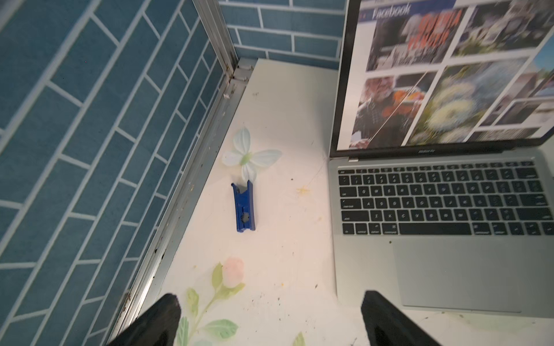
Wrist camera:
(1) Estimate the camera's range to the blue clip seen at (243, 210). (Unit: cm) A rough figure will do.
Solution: About 33 centimeters from the camera.
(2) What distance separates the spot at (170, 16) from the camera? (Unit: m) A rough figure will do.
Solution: The camera is 0.33 meters from the spot at (170, 16).
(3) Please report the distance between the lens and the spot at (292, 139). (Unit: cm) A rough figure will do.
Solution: Close to 37 centimeters.
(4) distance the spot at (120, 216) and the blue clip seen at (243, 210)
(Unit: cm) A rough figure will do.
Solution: Looks like 21 centimeters.
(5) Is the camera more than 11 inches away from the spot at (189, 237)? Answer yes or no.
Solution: yes
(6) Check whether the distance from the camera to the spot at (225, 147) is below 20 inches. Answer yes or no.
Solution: yes
